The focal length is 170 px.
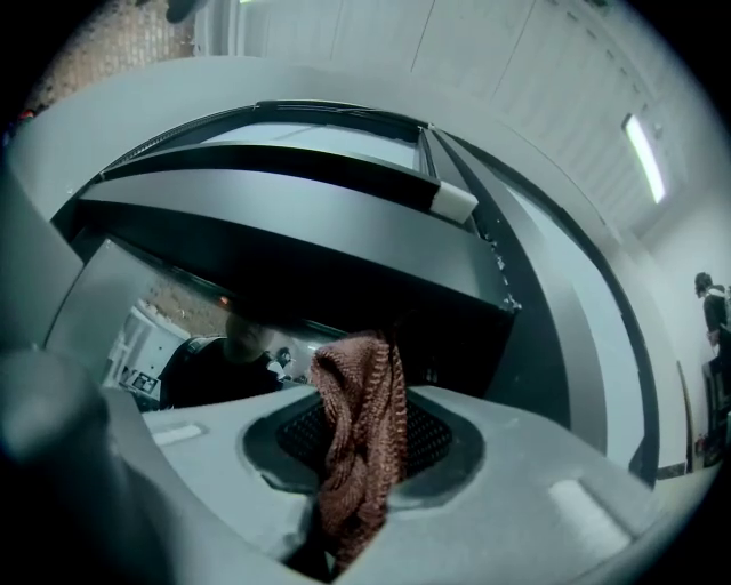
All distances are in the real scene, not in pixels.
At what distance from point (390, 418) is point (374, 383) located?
0.02 meters

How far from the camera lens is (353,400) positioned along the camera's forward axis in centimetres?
7.6

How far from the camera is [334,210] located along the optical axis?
0.08 m

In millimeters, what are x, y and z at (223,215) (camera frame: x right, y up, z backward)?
(-75, 40, -70)

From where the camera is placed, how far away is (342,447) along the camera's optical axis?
66mm

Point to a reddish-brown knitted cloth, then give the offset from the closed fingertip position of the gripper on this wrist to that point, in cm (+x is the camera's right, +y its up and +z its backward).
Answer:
[361, 430], offset (0.4, -1.4, 3.5)

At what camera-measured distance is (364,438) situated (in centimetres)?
7.0

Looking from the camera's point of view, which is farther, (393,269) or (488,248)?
(488,248)

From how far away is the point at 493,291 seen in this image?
77 mm

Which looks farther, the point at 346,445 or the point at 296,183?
the point at 296,183

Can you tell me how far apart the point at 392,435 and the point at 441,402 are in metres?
0.03

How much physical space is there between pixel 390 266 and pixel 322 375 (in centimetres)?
6.2

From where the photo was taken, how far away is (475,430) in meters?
0.04

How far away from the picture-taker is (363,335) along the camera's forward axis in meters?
0.09

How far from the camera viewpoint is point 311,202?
8.4cm

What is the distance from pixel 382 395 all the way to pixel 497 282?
0.277ft

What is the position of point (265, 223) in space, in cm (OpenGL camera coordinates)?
(-4.8, 3.3, -7.2)
